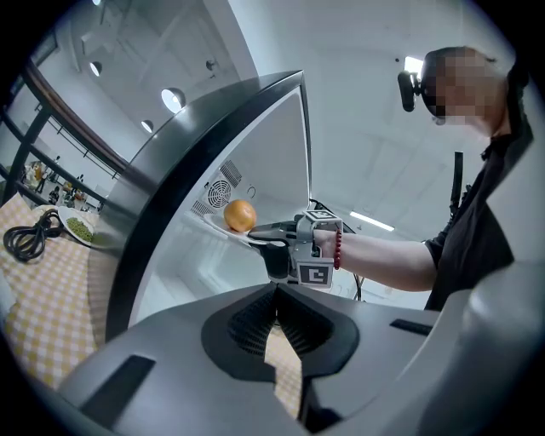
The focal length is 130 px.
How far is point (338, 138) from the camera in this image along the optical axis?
2.318 meters

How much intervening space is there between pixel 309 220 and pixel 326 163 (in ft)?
10.912

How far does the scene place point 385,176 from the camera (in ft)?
7.709

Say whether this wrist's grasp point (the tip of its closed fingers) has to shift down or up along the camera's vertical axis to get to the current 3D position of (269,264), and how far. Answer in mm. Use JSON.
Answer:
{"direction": "down", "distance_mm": 32}

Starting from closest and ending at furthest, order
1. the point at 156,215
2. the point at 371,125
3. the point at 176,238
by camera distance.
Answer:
the point at 156,215 < the point at 176,238 < the point at 371,125

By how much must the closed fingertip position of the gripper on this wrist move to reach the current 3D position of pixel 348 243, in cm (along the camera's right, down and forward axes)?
(12.8, -1.0, 10.2)

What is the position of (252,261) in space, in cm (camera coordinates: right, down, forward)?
(-7.5, 15.1, 43.8)

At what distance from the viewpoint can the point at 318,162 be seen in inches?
117.60

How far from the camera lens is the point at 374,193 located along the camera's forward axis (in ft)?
9.307

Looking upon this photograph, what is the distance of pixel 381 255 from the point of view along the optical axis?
0.186 meters

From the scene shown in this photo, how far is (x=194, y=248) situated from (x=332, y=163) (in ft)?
11.139

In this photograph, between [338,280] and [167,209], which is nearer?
[167,209]

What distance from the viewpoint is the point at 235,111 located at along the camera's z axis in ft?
0.312

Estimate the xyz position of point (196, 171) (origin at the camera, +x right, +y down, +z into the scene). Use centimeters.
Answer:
(-6.2, -3.8, 9.0)

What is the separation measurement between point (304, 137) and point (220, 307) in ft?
0.948

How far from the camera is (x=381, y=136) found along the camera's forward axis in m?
1.781

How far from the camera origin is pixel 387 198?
2.699 metres

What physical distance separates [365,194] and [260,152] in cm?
371.4

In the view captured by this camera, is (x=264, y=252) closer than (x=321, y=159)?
Yes

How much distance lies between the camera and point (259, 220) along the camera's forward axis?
0.500 m

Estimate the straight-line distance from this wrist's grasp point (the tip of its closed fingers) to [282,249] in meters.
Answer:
0.125

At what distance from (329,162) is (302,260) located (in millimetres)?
3382

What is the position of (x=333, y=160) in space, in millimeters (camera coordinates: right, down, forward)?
(1456, -1437, 2816)

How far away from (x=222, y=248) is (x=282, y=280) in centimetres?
32.2

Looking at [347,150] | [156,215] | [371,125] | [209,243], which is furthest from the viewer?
[347,150]

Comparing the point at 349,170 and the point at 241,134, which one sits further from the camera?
the point at 349,170

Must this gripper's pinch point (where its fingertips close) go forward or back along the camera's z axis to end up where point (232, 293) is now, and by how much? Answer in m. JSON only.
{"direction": "back", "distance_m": 0.027}
